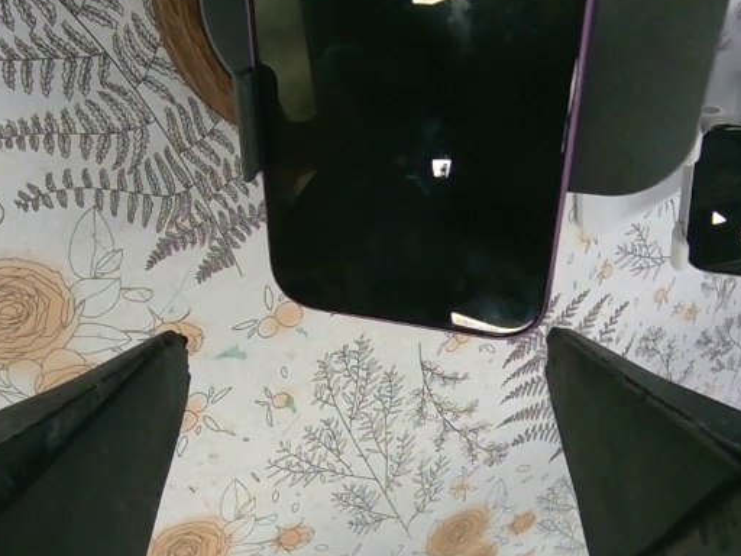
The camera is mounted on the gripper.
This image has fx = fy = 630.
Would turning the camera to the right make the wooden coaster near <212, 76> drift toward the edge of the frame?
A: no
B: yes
B
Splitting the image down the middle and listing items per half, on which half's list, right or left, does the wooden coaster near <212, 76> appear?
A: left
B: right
A
